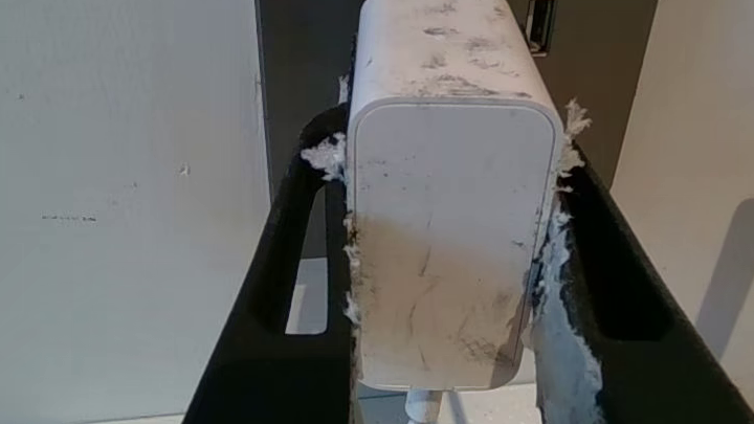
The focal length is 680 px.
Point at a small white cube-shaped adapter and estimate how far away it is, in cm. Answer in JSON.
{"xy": [456, 134], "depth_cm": 9.2}
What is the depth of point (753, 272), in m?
0.195
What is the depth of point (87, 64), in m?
0.143
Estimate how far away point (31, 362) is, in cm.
18.7
